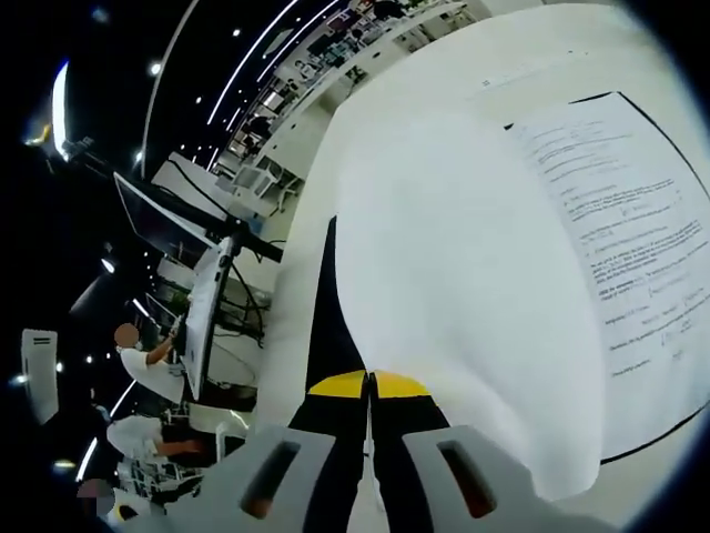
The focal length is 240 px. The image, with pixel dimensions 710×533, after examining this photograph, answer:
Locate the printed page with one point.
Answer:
(621, 222)

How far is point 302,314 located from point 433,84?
0.495 m

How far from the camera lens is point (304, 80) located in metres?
3.986

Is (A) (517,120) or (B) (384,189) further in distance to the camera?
(B) (384,189)

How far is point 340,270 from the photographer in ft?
0.996

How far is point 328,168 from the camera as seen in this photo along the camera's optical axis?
1.651 feet

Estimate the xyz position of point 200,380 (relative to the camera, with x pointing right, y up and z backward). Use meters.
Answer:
(-0.248, -0.164, -0.261)

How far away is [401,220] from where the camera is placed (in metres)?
0.257

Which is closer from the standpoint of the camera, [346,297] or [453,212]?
[453,212]

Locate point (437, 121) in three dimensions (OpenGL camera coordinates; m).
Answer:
(0.110, 0.224, -0.287)

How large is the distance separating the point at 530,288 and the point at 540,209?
0.064 m

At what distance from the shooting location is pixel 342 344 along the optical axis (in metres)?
0.246

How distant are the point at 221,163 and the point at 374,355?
569.7cm

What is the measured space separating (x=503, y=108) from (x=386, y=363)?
328mm

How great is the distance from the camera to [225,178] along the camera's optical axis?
290.6 cm

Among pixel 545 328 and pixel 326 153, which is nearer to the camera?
pixel 545 328

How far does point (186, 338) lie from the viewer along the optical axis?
0.422 meters

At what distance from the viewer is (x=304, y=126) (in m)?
1.986
